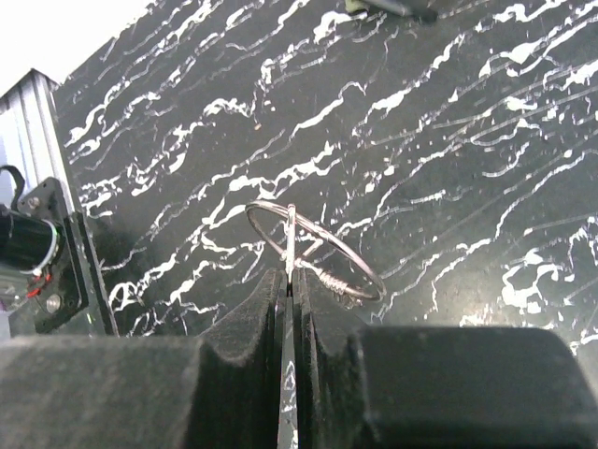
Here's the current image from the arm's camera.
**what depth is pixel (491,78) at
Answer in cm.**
Around 30.3 cm.

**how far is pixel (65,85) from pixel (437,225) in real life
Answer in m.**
Best guess: 0.558 m.

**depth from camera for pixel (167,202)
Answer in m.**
Looks like 0.392 m.

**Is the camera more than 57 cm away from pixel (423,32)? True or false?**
false

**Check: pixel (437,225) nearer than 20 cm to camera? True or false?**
false

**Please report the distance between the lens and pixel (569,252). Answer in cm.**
It's 24.7 cm away.

